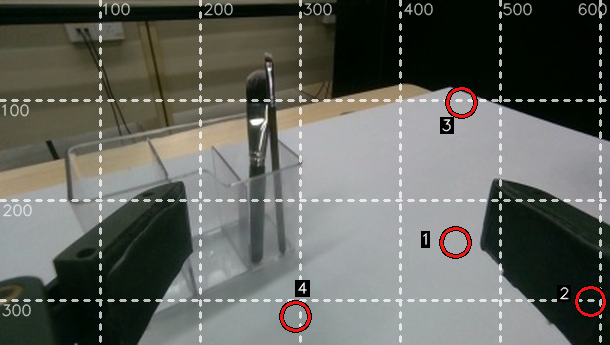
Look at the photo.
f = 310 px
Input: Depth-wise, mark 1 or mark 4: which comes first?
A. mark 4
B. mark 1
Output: A
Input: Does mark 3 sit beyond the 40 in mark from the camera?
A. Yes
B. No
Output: B
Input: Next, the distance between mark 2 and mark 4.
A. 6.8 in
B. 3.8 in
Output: A
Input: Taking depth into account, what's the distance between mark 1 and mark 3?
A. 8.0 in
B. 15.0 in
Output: B
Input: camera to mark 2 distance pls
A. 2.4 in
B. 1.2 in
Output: A
